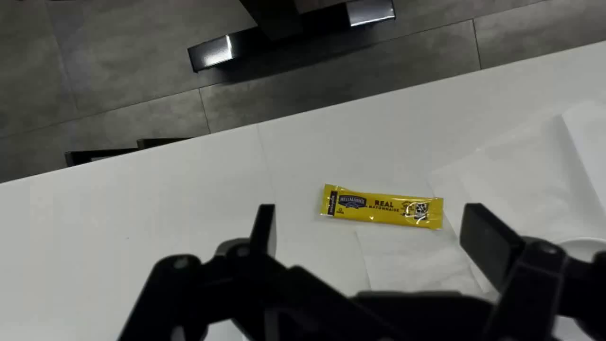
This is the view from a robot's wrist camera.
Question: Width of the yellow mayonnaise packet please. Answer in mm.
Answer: 27

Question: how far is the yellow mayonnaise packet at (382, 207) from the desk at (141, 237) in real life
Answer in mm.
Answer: 238

